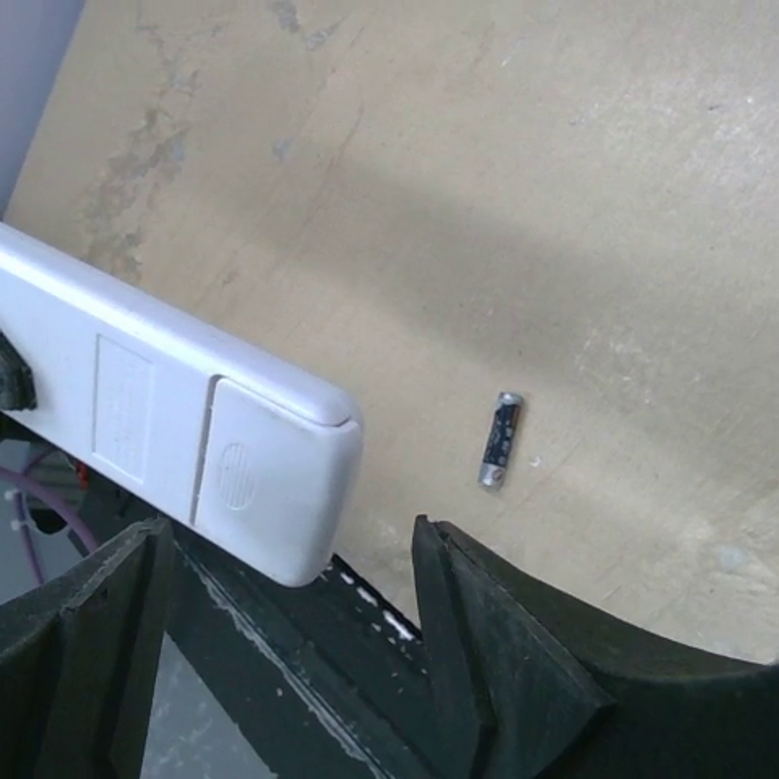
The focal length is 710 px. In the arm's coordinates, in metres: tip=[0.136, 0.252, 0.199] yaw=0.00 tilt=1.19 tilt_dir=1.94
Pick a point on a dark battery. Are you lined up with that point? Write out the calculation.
Dark battery: pixel (510, 401)
Where the gripper would land if lowered vertically: (330, 526)
Error right in the picture ~ -0.031 m (as if seen from straight overhead; perspective puts the point's pixel right of the landing spot)
Error up in the picture ~ 0.062 m
Picture right, in the arm's axes = (cos(yaw), sin(yaw)) = (cos(0.00), sin(0.00)) = (1.000, 0.000)
Picture up, in the arm's axes = (-sin(yaw), cos(yaw)) = (0.000, 1.000)
Move = error right * picture right + error up * picture up = -0.031 * (1.000, 0.000) + 0.062 * (0.000, 1.000) = (-0.031, 0.062) m
New position = tip + move = (0.136, 0.252) + (-0.031, 0.062) = (0.105, 0.314) m
Distance to move = sqrt((-0.031)**2 + 0.062**2) = 0.069 m
Lined up (within 0.02 m)? 0.069 >= 0.02, so no
